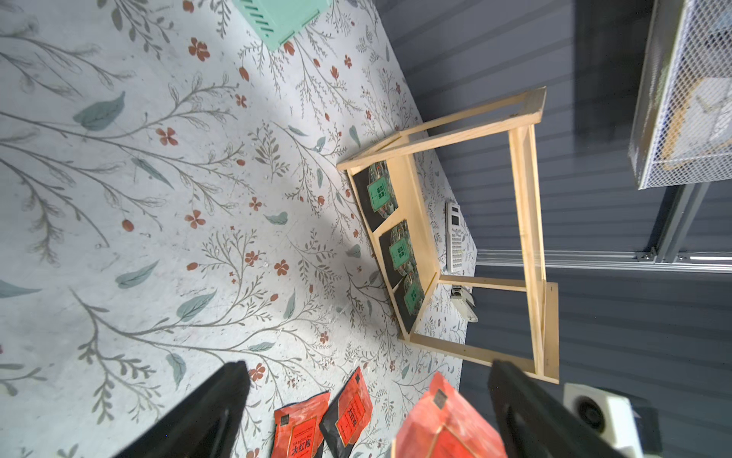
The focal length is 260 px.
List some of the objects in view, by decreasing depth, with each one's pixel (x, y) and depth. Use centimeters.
- white power strip: [455, 235], 67.3 cm
- white plastic device: [461, 299], 67.0 cm
- wooden frame rack: [480, 129], 23.5 cm
- white camera: [629, 424], 16.8 cm

